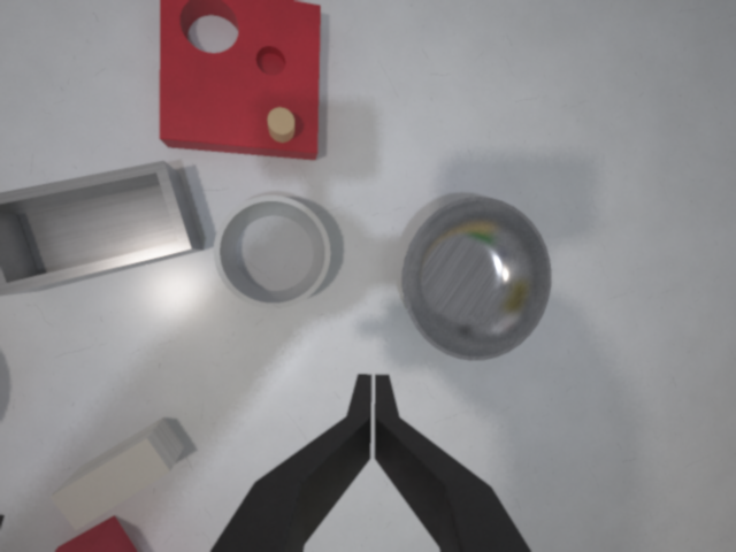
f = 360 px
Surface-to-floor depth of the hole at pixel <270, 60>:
9 millimeters
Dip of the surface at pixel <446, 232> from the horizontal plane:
36 degrees
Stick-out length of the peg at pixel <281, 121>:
16 millimeters
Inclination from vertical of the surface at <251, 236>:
90 degrees
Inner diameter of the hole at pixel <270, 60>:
19 millimeters
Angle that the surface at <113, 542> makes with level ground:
90 degrees
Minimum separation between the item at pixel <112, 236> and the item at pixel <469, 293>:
136 millimeters
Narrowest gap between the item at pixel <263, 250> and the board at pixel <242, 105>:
34 millimeters
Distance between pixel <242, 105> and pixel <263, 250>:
97 millimeters
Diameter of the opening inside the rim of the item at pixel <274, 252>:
66 millimeters
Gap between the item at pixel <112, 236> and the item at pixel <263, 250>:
12 millimeters
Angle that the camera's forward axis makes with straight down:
13 degrees
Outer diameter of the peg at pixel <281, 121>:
17 millimeters
